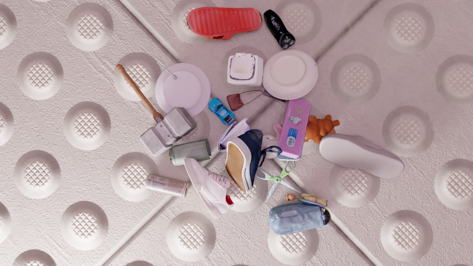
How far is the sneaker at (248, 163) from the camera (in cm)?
101.6
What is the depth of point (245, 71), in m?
1.036
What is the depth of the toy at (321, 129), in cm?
110.2
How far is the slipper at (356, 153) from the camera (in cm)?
108.3
